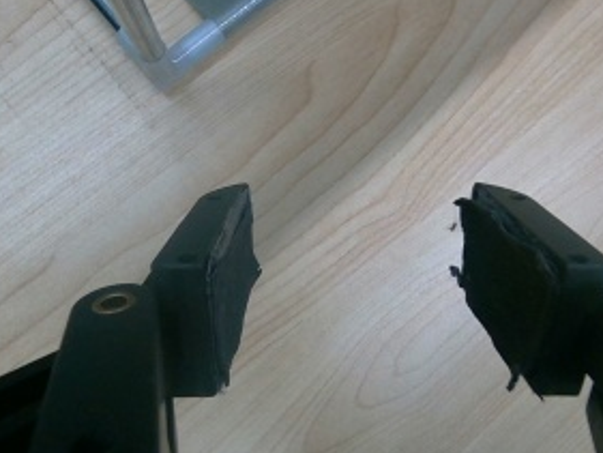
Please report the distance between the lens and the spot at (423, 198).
Its depth is about 0.208 meters.

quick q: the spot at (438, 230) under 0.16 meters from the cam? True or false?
False

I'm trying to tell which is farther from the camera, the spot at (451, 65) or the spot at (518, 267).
The spot at (451, 65) is more distant.

